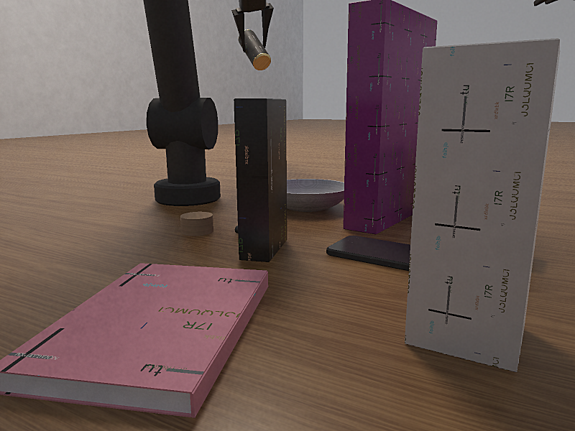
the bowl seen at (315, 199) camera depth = 69.7 cm
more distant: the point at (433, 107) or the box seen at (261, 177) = the box seen at (261, 177)
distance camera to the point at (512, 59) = 25.9 cm
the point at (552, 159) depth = 142.1 cm
